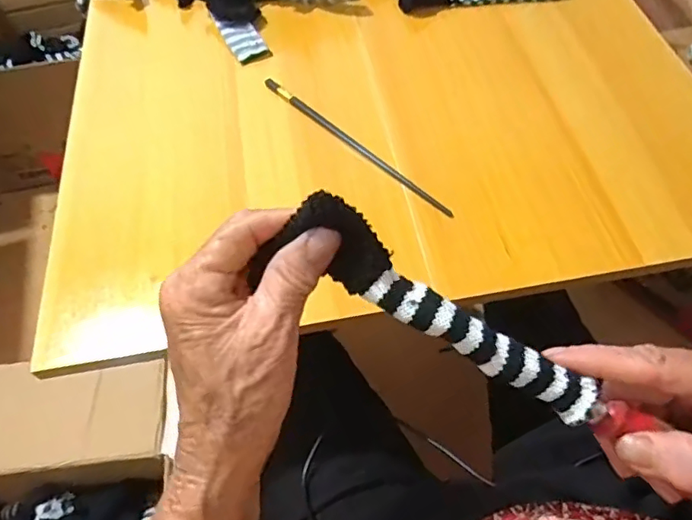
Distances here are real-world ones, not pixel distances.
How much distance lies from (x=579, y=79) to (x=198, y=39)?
0.408 m

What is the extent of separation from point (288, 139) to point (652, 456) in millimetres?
376

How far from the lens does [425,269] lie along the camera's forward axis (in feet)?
1.380

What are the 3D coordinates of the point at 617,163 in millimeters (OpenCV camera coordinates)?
(230, -82, 467)

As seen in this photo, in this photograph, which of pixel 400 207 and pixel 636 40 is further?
pixel 636 40

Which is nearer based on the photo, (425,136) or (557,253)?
(557,253)

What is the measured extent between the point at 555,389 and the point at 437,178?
0.256 metres

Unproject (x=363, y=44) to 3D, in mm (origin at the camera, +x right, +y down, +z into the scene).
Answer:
(18, -224, 574)

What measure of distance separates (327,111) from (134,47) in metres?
0.259

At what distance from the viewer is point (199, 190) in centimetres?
48.1

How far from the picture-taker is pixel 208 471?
0.235m

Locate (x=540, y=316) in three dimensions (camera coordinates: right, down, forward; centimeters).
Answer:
(26.3, 7.7, 74.6)

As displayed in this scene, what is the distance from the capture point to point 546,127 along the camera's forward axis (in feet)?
1.628

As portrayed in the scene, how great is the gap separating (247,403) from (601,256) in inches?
12.23

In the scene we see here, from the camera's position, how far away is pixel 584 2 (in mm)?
588

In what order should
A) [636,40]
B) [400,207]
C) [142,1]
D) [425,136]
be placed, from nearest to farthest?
[400,207] < [425,136] < [636,40] < [142,1]

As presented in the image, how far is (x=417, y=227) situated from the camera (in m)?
0.444

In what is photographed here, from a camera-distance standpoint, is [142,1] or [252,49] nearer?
[252,49]

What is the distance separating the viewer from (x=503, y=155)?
0.481m

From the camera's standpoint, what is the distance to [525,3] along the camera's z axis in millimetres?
593

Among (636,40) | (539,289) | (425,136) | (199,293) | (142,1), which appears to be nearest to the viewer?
(199,293)

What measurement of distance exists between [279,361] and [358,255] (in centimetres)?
5.8

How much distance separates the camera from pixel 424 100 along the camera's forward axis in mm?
526
